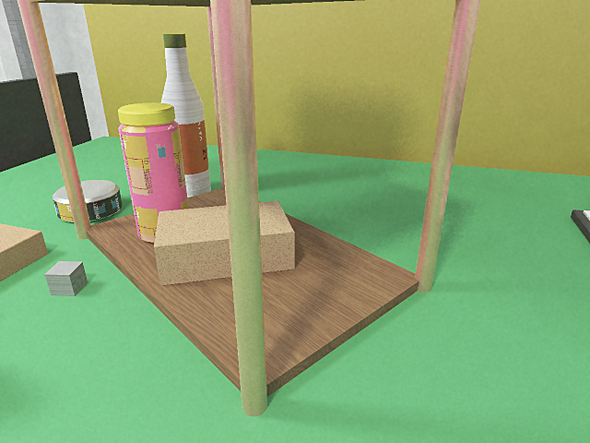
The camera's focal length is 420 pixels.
pixel 495,139-the cube at 66,278 closer to camera: the cube at 66,278
the jar at 152,162–the bottle at 186,114 distance: 6.8 in
Euclidean distance pixel 191,357 to the cube at 66,278: 6.4 in
the can at 96,199 distance from pixel 334,281: 13.6 in
pixel 194,225 distance to camera: 16.9 in
closest between pixel 334,281 and the can at 96,199: pixel 334,281
the bottle at 186,114 z distance from camera: 23.1 in
the jar at 152,162 depth value: 17.2 in
